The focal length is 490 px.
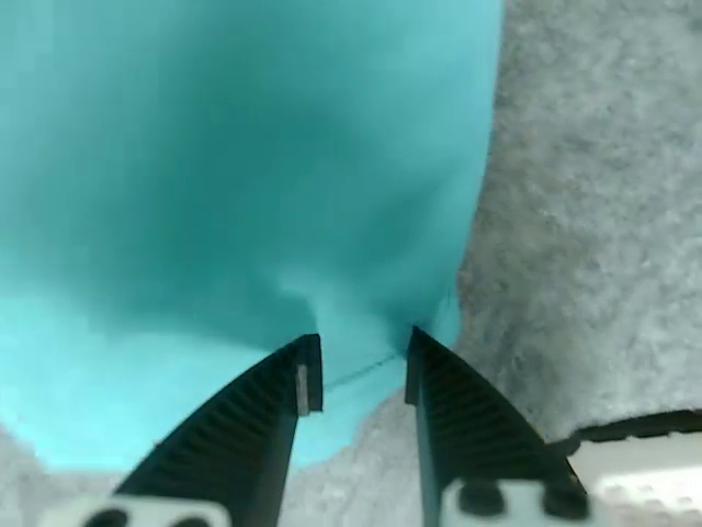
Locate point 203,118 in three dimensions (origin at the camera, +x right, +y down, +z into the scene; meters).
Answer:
(-0.036, -0.036, 0.122)

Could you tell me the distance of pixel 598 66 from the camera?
12.3cm

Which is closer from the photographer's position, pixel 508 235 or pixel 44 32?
pixel 44 32

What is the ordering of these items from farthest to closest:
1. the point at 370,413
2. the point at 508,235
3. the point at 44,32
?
the point at 370,413, the point at 508,235, the point at 44,32

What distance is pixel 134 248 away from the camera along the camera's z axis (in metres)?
0.136

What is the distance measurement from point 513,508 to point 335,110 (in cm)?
9.4

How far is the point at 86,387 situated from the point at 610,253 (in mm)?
163

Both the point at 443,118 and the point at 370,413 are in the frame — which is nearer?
the point at 443,118

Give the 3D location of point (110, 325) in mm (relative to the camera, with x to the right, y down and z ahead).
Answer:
(-70, 18, 145)

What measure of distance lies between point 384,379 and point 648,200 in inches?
3.60

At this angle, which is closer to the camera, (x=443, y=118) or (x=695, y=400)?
(x=443, y=118)

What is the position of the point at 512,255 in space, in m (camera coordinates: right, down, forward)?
(0.047, -0.003, 0.143)

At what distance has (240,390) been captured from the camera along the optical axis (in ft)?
0.352

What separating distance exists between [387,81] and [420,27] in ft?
0.046

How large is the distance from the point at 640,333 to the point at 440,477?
0.108 meters

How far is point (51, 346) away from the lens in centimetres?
14.7

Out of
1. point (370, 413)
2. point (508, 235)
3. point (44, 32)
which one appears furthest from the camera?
point (370, 413)

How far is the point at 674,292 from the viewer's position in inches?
5.97

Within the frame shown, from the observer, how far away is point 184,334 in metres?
0.148

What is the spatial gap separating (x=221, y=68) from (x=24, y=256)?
0.074 meters

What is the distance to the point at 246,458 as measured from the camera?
88 mm

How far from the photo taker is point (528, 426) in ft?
0.308

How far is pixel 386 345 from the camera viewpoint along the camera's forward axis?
145 millimetres
